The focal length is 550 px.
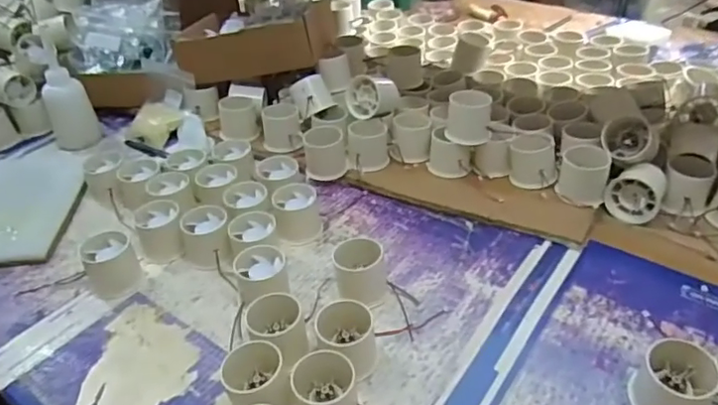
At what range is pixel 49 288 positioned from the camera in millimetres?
598

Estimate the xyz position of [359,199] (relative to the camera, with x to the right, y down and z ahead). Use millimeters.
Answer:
(1, -4, 698)

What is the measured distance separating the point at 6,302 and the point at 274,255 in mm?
290

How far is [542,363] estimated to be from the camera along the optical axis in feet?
1.591

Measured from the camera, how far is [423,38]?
0.990 m

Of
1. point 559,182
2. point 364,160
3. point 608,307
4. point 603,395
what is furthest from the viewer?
point 364,160

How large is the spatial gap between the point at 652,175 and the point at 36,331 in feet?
2.224

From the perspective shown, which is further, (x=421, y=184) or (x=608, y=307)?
(x=421, y=184)

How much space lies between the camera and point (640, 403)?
44.9cm

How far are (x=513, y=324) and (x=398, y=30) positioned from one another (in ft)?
2.193

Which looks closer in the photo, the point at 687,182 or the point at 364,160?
the point at 687,182

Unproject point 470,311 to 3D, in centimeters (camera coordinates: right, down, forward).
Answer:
(10.8, 10.5, 53.5)

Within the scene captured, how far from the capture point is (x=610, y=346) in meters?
0.491

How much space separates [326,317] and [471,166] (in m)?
0.308

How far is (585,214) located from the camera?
613 mm

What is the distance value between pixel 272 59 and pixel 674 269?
569 millimetres

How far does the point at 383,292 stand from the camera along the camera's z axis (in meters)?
0.557

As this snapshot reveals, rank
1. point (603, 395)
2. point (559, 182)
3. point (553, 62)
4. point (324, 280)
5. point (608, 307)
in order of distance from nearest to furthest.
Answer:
point (603, 395) → point (608, 307) → point (324, 280) → point (559, 182) → point (553, 62)

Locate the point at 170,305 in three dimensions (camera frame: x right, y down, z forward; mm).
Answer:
(-197, 107, 575)

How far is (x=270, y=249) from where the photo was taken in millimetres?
573

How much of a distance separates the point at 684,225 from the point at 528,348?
26.3cm

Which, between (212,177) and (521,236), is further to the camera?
(212,177)

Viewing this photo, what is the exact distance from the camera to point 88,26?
90.2 centimetres
